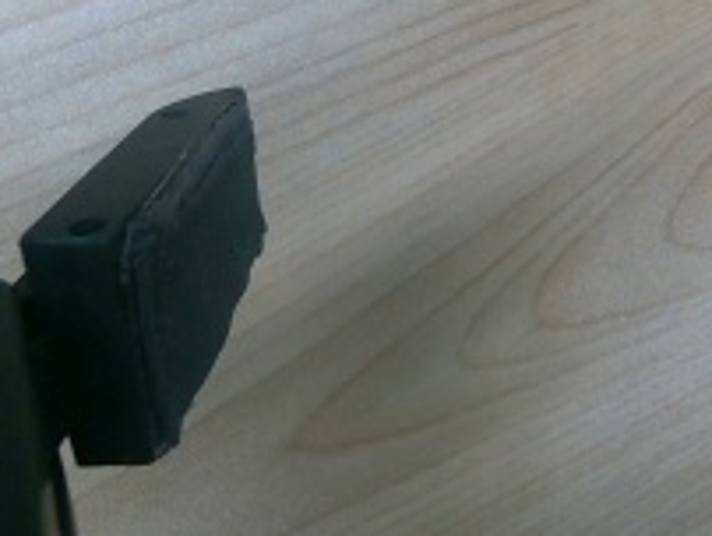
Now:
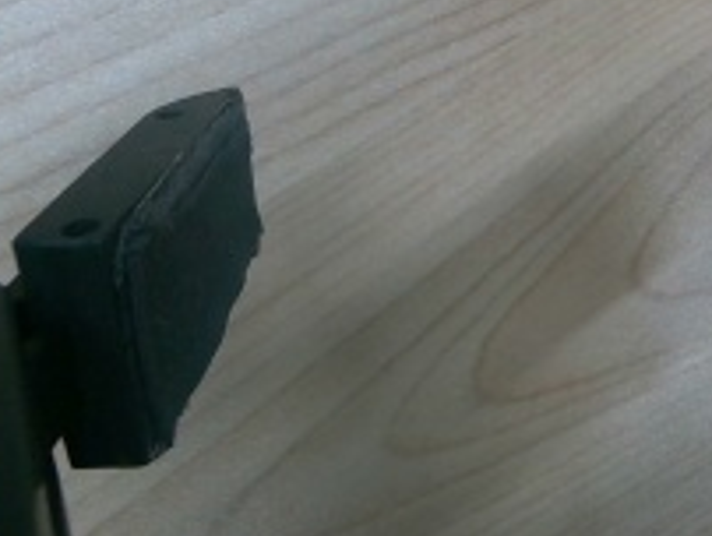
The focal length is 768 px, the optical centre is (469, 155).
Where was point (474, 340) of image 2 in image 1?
[532, 275]
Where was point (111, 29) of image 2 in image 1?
[241, 2]
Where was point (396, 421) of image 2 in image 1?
[465, 339]
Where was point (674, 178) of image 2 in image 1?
[704, 150]
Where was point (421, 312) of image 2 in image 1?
[489, 249]
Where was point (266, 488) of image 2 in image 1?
[354, 389]
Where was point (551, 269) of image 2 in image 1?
[599, 220]
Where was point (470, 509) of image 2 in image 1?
[525, 418]
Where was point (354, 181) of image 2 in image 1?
[437, 137]
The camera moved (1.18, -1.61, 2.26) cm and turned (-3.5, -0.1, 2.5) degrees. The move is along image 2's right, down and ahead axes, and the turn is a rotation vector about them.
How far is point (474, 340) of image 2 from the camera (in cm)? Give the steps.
Same point in image 1: (532, 275)
Lens distortion: small
Without the rotation = (532, 275) rotated by (3.5, 0.1, -2.5) degrees = (537, 225)
Shift in y = 225 − 340 = -115 px
Pixels from centre = 225 − 155 = 70 px
Depth = (focal length × move down − pixels from centre × move ahead) / shift = (768 × (-1.61) − 70 × 2.26) / (-115) = (-1236.48 − 158.2) / (-115) = -1394.68 / (-115) = 12.1 cm
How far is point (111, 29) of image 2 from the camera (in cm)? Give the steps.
Same point in image 1: (241, 2)
Lens distortion: small
Without the rotation = (241, 2) rotated by (3.5, 0.1, -2.5) degrees = (232, -37)
Shift in x = 232 − 111 = 121 px
Pixels from centre = 232 − 469 = -237 px
Depth = (focal length × move right − pixels from centre × move ahead) / shift = (768 × 1.18 − (-237) × 2.26) / 121 = (906.24 − (-535.62)) / 121 = 1441.86 / 121 = 11.9 cm
